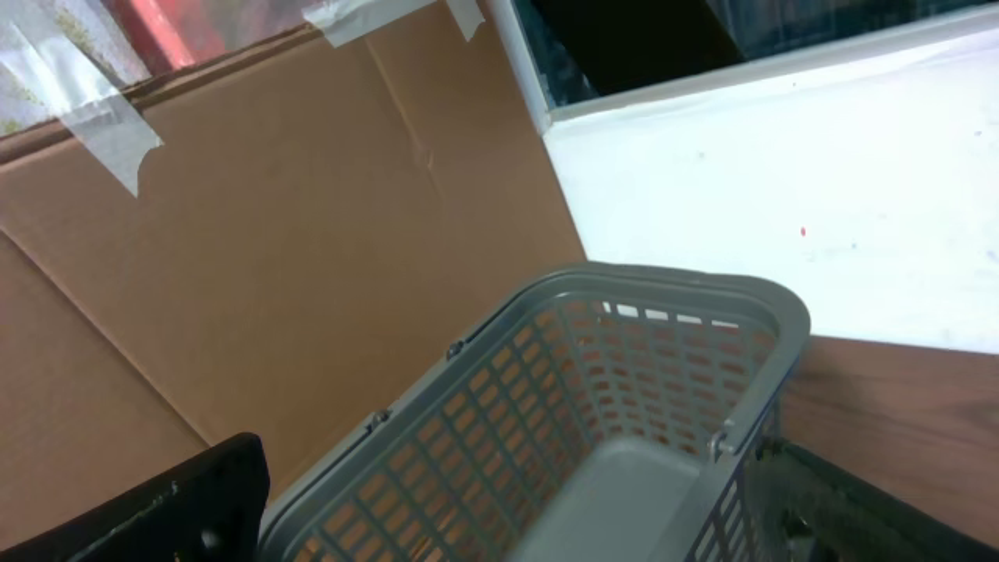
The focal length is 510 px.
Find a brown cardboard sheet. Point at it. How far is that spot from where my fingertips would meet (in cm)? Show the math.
Where the fingertips would meet: pixel (498, 461), depth ≈ 9.5 cm
Brown cardboard sheet: pixel (345, 216), depth ≈ 56.9 cm
Forward = object depth − fingertip depth = 56.9 − 9.5 = 47.4 cm
Right of the fingertips ≈ -17.6 cm
Down from the fingertips ≈ -10.8 cm
Total distance = √(forward² + right² + down²) = √(47.4² + (-17.6)² + (-10.8)²) = 51.7 cm
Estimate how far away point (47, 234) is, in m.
0.394
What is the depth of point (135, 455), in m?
0.443
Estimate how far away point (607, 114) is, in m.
0.713
